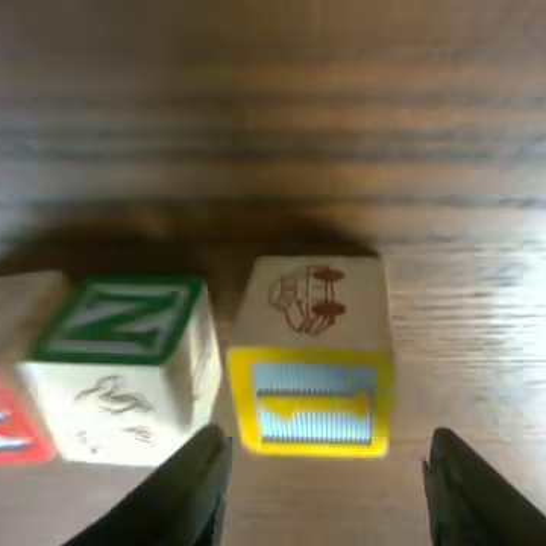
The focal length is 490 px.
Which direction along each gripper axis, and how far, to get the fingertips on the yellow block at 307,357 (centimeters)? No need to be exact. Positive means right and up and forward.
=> (+0, +2, +0)
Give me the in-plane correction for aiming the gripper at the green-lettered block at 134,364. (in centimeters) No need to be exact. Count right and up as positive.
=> (-3, +2)
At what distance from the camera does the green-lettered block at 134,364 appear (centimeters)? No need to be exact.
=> 9
